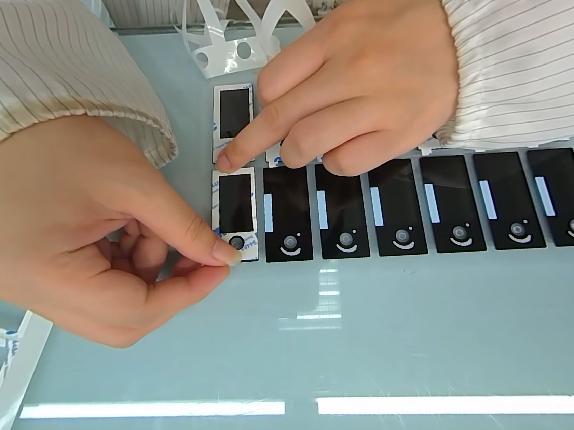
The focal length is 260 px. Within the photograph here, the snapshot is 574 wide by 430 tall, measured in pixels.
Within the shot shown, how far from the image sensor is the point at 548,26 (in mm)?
99

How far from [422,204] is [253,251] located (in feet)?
0.343

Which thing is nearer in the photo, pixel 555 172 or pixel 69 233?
pixel 69 233

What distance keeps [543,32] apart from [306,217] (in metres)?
0.127

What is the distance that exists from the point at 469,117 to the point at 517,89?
19 millimetres

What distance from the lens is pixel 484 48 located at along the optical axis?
107mm

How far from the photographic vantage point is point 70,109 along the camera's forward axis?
0.100 m

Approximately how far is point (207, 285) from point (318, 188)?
8.5cm

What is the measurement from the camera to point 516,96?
0.373ft

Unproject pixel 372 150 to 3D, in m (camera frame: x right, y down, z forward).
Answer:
(0.040, -0.030, 0.118)

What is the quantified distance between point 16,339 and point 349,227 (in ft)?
0.644

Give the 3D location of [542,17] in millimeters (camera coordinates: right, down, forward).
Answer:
(99, -76, 99)

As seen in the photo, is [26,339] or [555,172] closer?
[26,339]

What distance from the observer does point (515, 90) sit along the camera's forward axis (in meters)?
0.112

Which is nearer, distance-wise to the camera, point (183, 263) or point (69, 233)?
point (69, 233)

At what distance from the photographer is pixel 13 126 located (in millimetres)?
92

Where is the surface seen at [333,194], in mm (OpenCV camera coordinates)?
(28, -12, 157)

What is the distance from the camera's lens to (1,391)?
135mm

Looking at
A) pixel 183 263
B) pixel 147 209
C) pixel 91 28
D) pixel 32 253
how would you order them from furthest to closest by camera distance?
pixel 91 28, pixel 183 263, pixel 147 209, pixel 32 253

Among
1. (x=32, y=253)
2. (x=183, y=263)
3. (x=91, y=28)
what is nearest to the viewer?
(x=32, y=253)

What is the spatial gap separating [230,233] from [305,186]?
0.054 metres

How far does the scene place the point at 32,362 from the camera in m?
0.141

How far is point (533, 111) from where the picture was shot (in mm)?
117
